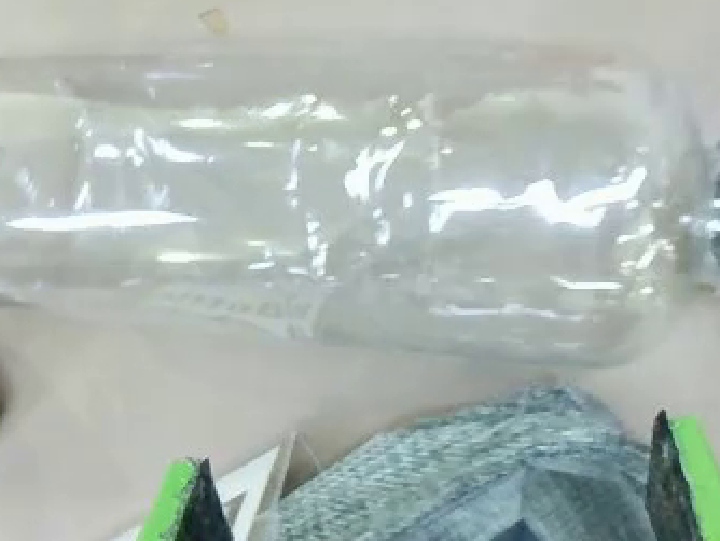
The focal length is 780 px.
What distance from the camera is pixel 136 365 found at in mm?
265

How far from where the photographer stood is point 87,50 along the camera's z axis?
0.278 meters

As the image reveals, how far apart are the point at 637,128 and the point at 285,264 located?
0.086 m

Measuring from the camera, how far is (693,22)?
23.7 cm

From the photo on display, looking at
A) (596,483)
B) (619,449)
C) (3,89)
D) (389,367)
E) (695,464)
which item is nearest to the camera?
(695,464)

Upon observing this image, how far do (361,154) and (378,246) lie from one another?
0.021 m

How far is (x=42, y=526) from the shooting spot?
0.268 metres

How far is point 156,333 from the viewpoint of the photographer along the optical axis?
0.264 metres

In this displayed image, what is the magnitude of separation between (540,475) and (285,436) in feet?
0.274

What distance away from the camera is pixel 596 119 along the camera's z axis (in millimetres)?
167

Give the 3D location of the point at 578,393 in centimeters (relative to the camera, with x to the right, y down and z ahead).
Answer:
(6.5, 3.6, 22.3)

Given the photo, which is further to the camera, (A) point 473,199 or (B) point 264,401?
(B) point 264,401

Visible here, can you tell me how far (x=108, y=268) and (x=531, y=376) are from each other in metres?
0.131

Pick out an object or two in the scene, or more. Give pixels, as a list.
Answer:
- clear bottle (348, 207)

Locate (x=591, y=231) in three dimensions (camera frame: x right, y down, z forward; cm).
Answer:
(5.1, -0.8, 16.8)

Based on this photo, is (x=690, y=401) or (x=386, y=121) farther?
(x=690, y=401)

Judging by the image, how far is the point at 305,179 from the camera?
17.5 centimetres

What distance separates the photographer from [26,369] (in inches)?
10.76
